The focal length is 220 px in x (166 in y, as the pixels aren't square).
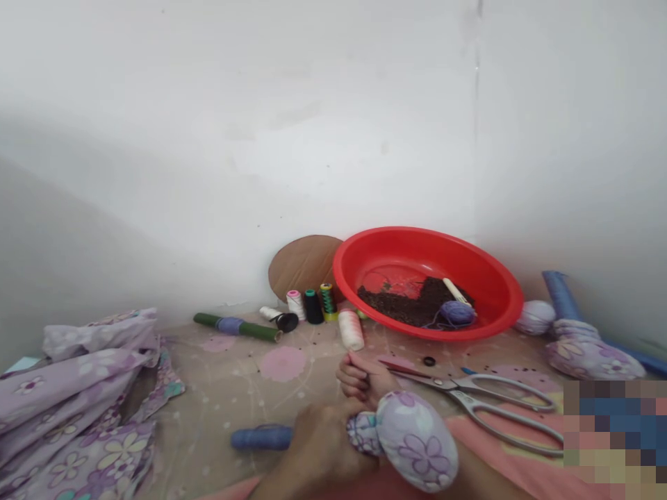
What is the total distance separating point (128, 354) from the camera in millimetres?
327

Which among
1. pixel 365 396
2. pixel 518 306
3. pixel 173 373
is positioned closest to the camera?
pixel 365 396

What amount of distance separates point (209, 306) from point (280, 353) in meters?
0.277

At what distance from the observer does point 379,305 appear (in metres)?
0.586

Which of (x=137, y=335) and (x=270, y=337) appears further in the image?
(x=270, y=337)

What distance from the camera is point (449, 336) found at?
442 mm

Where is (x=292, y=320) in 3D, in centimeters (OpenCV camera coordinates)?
(-10.9, 24.7, 56.1)

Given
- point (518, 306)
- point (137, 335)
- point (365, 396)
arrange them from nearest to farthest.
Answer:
point (365, 396)
point (137, 335)
point (518, 306)

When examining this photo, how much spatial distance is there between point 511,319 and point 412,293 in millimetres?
202

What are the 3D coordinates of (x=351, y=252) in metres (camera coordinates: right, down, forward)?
(0.043, 0.009, 0.581)

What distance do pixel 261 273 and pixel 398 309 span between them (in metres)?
0.382

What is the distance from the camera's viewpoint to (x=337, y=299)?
631 mm

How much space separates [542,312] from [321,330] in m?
0.445

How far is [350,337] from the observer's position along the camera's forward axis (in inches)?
18.87

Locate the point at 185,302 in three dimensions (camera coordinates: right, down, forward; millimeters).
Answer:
(-416, 197, 552)

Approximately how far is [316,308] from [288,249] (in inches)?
8.63

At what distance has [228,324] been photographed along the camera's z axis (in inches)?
20.79

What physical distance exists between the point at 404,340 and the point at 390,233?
0.330 metres

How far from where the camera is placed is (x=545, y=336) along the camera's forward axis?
1.707 feet

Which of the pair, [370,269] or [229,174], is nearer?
[229,174]

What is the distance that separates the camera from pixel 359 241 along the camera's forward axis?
58.5 cm

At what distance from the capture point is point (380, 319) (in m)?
0.440

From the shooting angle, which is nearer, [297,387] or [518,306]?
[297,387]
